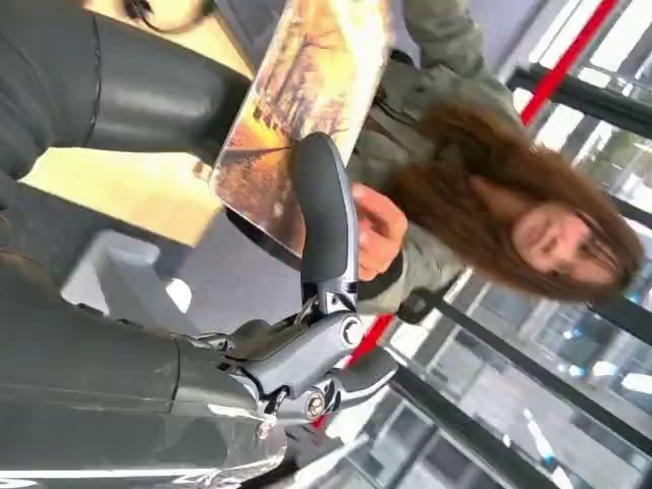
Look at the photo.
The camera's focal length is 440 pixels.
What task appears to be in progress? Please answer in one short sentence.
A flat item bearing an autumn scene appears to be passed between a person and a robotic hand.
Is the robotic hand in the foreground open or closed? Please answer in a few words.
Partly closed, around a flat item.
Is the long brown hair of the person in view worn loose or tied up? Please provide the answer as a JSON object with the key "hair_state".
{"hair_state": "loose"}
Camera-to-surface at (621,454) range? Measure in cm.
262.4 cm
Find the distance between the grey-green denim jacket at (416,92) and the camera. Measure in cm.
89.7 cm
